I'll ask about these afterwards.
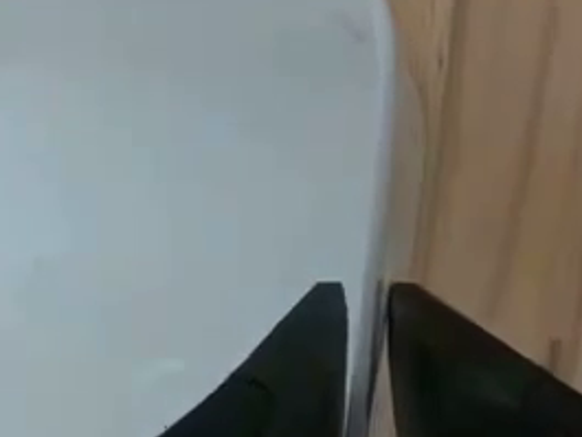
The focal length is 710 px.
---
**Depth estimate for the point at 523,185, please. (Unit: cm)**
about 28.1 cm

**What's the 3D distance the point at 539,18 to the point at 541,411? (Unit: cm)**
about 24.0 cm

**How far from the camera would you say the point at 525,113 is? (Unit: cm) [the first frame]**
about 27.9 cm

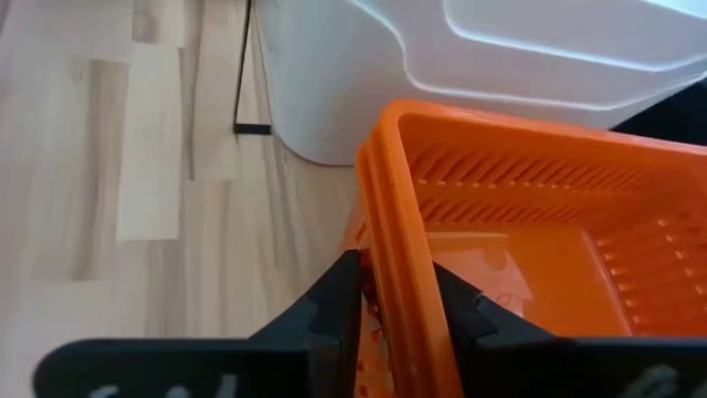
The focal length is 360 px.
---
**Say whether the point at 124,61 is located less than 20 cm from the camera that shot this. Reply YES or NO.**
NO

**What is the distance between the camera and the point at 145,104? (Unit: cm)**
about 31.4 cm

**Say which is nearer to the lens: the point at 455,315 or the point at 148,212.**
the point at 455,315

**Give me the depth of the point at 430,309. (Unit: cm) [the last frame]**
about 7.3 cm

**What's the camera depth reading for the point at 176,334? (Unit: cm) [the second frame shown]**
about 24.2 cm

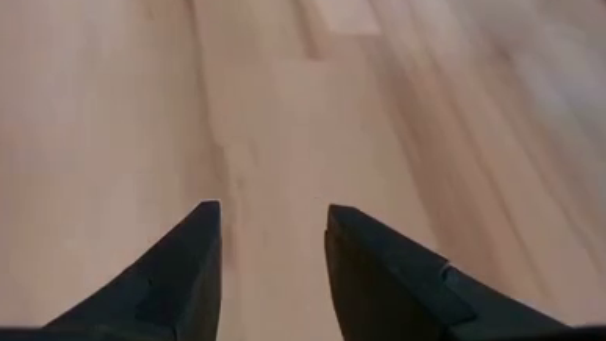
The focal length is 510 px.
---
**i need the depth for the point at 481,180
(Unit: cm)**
about 32.1 cm

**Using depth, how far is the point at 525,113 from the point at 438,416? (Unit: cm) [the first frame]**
about 22.2 cm

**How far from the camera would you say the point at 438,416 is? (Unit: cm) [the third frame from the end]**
about 8.0 cm

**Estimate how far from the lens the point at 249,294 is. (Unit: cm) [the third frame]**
about 24.3 cm

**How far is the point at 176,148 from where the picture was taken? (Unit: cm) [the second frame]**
about 30.5 cm

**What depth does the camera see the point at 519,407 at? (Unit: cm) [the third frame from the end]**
about 6.8 cm

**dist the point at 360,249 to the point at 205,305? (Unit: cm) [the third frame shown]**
about 2.7 cm

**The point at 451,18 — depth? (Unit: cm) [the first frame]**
about 28.5 cm

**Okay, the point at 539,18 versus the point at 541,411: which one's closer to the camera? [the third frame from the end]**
the point at 541,411

